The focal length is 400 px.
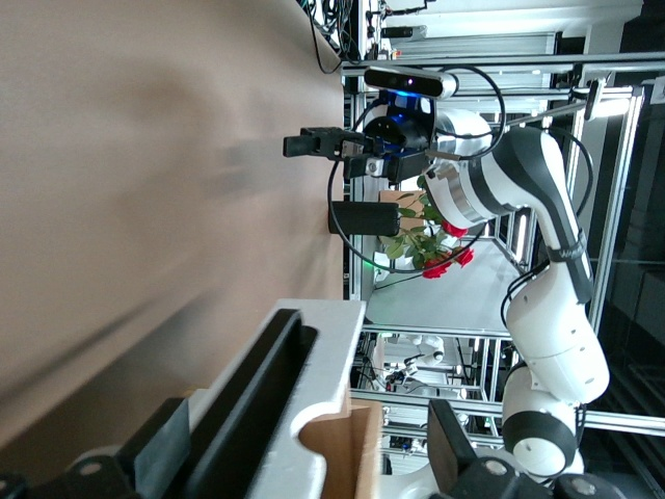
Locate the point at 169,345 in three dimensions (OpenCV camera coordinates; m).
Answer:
(-0.163, 0.090, 0.395)

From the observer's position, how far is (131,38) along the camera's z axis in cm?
32.1

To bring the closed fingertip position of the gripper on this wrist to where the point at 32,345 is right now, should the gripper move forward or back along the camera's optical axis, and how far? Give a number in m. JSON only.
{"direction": "forward", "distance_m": 0.081}

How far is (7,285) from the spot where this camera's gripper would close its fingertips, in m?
0.194

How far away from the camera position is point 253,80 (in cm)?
57.5

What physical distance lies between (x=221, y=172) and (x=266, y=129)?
0.179 meters

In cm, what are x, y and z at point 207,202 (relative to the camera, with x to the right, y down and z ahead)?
(-14.6, -5.9, 45.7)

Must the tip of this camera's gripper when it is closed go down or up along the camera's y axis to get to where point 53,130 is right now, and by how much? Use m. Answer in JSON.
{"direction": "up", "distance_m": 0.141}

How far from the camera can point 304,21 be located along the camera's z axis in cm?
84.1

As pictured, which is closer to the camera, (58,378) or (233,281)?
(58,378)

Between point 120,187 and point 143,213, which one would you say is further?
point 143,213

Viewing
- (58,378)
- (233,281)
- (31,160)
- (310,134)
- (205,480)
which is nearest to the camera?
(205,480)

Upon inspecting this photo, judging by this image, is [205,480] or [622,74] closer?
[205,480]

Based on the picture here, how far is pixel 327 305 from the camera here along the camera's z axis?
34.6 cm

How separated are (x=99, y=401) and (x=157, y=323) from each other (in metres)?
0.085

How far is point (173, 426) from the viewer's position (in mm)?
135

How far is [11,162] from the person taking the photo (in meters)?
0.228

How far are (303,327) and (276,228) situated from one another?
0.430 m

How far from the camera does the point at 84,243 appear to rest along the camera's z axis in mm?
283

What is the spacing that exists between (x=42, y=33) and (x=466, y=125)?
0.479 meters

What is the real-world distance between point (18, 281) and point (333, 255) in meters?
1.069

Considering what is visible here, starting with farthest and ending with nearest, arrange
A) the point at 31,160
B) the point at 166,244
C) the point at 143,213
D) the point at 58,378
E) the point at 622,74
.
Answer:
the point at 622,74
the point at 166,244
the point at 143,213
the point at 58,378
the point at 31,160

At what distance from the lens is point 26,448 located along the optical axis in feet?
0.805

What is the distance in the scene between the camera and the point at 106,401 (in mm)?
311

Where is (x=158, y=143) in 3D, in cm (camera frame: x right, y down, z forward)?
(-16.0, -10.0, 36.3)

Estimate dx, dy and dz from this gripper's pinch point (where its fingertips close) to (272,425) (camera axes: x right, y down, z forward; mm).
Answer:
(-24, 31, 54)

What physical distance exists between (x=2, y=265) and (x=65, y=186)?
66mm
